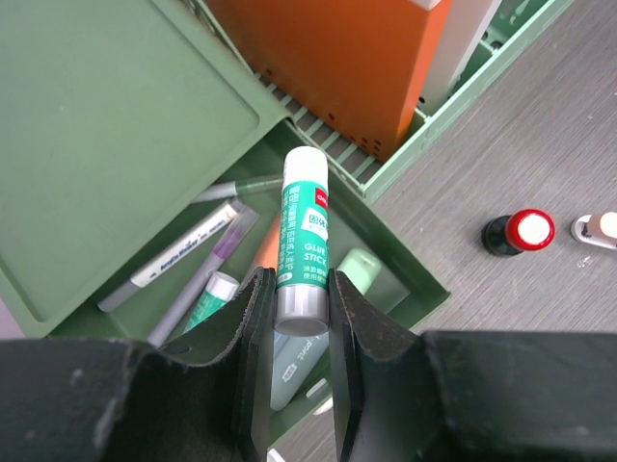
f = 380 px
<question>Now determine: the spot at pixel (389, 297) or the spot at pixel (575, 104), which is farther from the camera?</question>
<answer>the spot at pixel (575, 104)</answer>
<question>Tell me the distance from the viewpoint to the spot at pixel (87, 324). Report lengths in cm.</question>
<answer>24.6 cm</answer>
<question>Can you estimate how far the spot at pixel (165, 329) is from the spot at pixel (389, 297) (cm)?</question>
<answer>15.2 cm</answer>
